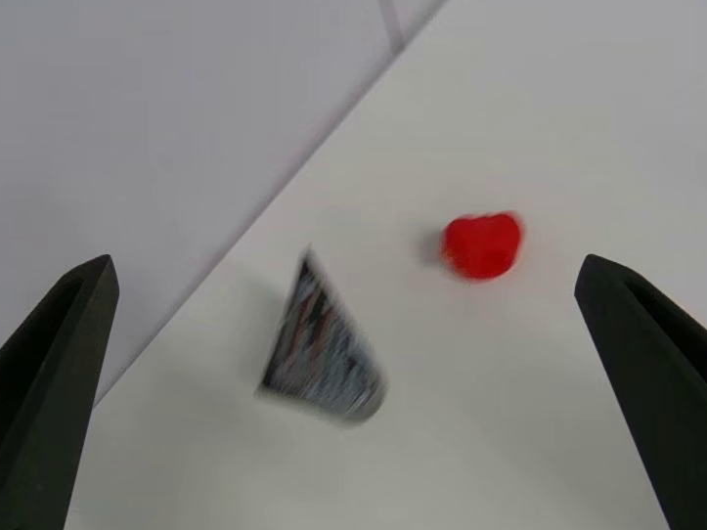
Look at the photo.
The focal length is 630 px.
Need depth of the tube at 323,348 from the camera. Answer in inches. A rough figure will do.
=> 13in
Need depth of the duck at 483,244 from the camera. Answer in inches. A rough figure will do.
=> 16in
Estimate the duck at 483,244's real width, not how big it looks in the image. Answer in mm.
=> 52mm
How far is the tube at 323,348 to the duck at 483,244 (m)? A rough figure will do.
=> 0.14m
